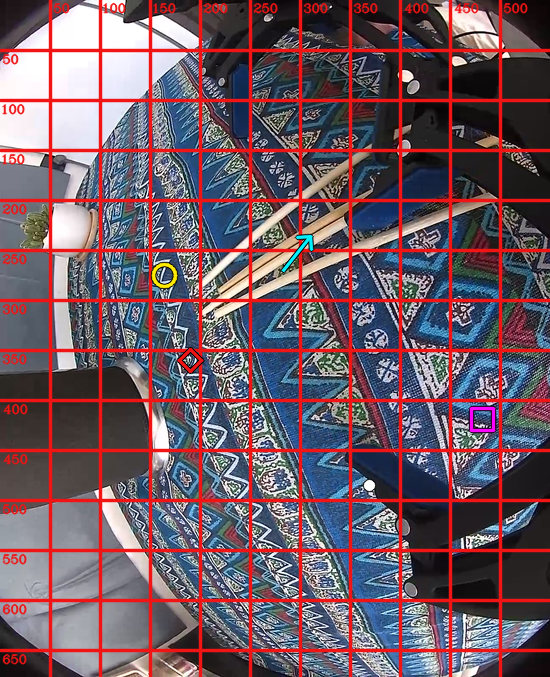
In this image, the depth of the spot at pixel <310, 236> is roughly one hundred twenty-two millimetres.
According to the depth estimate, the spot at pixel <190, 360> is one hundred seventy millimetres from the camera.
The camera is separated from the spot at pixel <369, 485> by one hundred eleven millimetres.
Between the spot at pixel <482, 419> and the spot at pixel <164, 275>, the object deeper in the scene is the spot at pixel <164, 275>.
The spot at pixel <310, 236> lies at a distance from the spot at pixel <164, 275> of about one hundred twenty millimetres.
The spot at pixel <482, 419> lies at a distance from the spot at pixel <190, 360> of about one hundred seventy-four millimetres.
